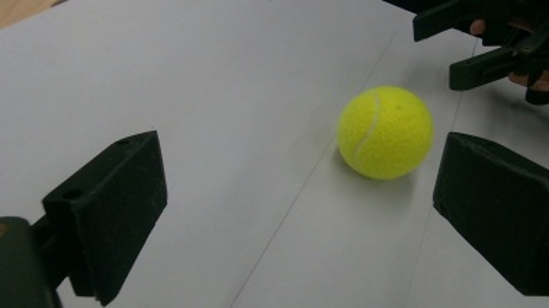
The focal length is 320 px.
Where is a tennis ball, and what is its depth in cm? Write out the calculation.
Position in the image: (385, 128)
Endpoints: (363, 175), (406, 90)
Apparent span = √((406 - 363)² + (175 - 90)²) = 95 px
True span ≈ 6.3 cm
Depth = focal length · true span / apparent span = 320 · 6.3 / 95 = 21.2 cm
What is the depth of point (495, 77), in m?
0.239
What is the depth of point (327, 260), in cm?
20.2
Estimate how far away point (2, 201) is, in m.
0.190
